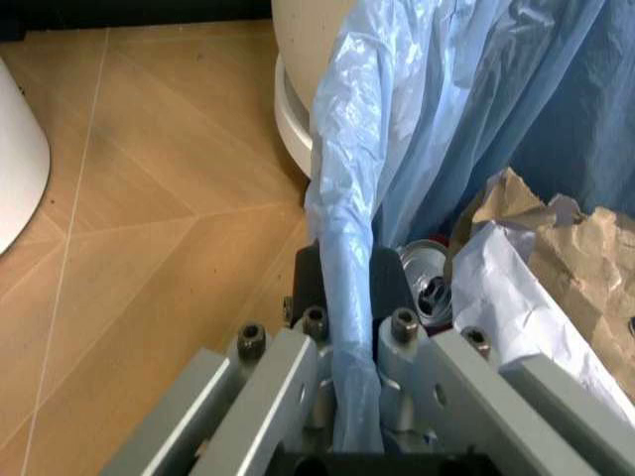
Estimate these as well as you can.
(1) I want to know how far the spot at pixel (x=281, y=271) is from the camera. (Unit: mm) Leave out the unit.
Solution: 503
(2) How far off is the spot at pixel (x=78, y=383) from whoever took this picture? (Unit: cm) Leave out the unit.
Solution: 40.9
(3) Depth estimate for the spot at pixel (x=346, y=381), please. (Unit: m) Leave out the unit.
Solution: 0.087
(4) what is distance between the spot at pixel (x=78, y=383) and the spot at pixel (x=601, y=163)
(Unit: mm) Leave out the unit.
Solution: 545
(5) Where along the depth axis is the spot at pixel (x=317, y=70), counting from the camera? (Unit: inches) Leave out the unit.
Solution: 15.2
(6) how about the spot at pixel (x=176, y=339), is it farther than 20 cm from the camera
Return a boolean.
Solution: True
